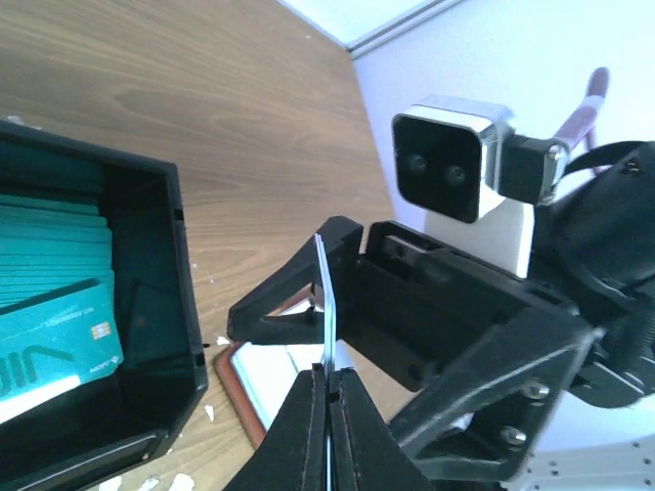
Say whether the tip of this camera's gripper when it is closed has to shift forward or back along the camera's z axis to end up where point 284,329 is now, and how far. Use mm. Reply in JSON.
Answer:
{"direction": "forward", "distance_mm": 77}

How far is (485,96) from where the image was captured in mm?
752

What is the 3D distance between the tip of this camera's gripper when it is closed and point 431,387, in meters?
0.040

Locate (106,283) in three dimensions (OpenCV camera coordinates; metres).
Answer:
(-0.144, 0.022, 0.262)

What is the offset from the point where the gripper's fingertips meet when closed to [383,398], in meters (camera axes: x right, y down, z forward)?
(0.082, 0.181, 0.486)

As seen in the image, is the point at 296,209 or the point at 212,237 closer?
the point at 212,237

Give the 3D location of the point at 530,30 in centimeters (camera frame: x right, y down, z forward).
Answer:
(36.3, -39.0, 70.4)

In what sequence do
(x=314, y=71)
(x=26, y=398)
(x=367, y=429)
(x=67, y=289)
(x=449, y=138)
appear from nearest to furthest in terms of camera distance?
(x=367, y=429), (x=449, y=138), (x=26, y=398), (x=67, y=289), (x=314, y=71)

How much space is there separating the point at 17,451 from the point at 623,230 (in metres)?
0.326

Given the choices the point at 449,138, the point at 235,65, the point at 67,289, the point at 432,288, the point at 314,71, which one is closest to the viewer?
the point at 449,138

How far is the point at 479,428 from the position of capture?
15.0 centimetres

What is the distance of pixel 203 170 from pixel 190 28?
6.39 inches

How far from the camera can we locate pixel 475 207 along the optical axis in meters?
0.154

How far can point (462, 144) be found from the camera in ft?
0.473

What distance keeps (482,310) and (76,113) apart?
0.994ft

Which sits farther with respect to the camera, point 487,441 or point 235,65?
point 235,65

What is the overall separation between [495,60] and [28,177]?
0.771m

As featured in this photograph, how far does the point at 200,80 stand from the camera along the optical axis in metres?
0.411

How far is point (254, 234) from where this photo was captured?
0.425m

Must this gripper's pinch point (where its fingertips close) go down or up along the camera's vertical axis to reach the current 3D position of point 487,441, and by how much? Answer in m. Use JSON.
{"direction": "down", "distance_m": 0.037}

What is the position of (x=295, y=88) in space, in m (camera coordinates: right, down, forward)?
(-0.045, -0.234, 0.581)

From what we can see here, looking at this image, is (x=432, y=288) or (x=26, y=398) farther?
(x=26, y=398)

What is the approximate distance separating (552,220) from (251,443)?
30.0cm

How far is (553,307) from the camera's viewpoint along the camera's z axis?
145 millimetres

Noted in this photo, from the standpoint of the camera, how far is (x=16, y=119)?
0.254 metres

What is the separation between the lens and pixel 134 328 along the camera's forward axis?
0.258m

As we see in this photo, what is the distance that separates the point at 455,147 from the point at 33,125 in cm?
27.1
